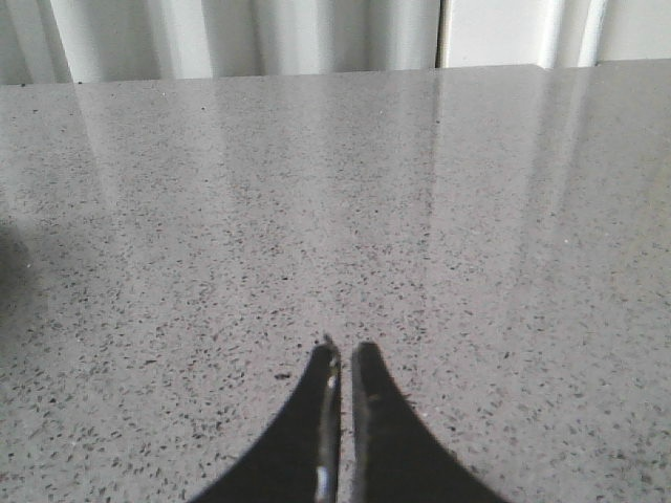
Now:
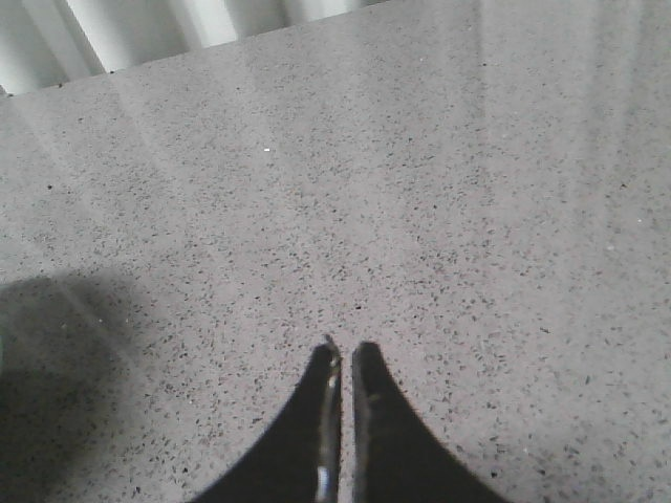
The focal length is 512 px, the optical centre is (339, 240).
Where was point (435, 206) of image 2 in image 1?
[377, 211]
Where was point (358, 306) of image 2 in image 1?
[284, 277]
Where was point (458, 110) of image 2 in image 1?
[409, 148]
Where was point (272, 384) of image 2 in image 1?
[176, 332]
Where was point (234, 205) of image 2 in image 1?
[174, 189]
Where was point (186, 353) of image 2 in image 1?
[86, 298]
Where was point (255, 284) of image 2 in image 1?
[179, 250]
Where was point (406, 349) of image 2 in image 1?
[327, 315]
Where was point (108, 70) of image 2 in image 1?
[76, 81]
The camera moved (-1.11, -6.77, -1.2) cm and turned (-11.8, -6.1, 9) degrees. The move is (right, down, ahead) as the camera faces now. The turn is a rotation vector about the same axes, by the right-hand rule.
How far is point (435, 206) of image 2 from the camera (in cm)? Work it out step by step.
Match in image 1: (377, 211)
Lens distortion: small
Without the rotation = (377, 211) rotated by (11.8, 6.1, -9) degrees = (421, 91)
Disparity in y = 91 - 206 = -115 px
Pixels from centre = 91 - 240 = -149 px
Depth = (focal length · move down - pixels from centre · move ahead) / disparity = (512 · (-6.77) - (-149) · (-1.2)) / (-115) = (-3466.24 - 178.8) / (-115) = -3645.04 / (-115) = 31.7 cm
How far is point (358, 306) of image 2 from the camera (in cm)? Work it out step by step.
Match in image 1: (284, 277)
Lens distortion: small
Without the rotation = (284, 277) rotated by (11.8, 6.1, -9) degrees = (337, 175)
Disparity in y = 175 - 306 = -131 px
Pixels from centre = 175 - 240 = -65 px
Depth = (focal length · move down - pixels from centre · move ahead) / disparity = (512 · (-6.77) - (-65) · (-1.2)) / (-131) = (-3466.24 - 78) / (-131) = -3544.24 / (-131) = 27.1 cm
